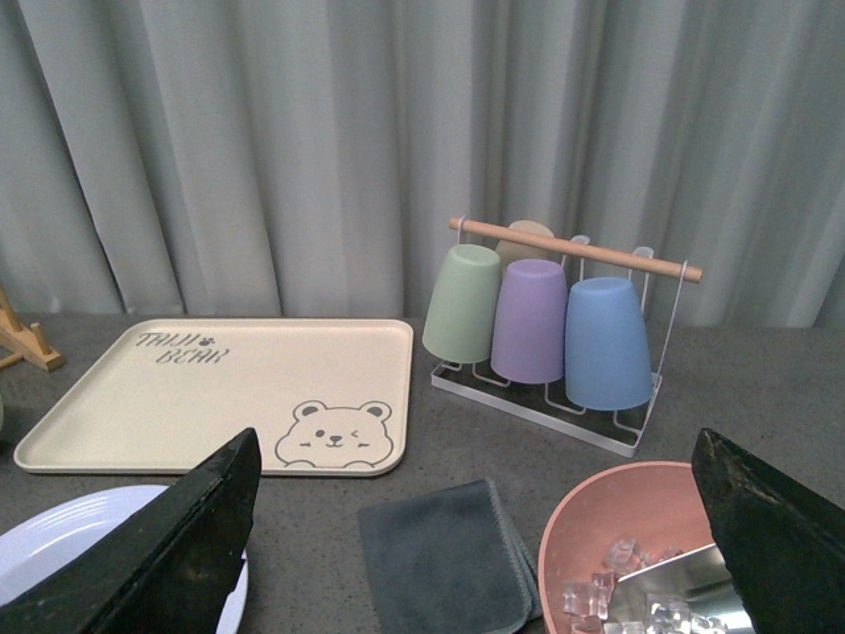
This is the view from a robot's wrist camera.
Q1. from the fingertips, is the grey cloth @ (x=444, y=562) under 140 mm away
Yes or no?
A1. No

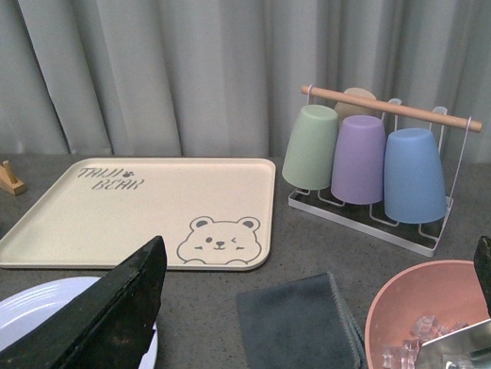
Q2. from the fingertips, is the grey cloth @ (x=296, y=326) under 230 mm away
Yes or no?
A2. No

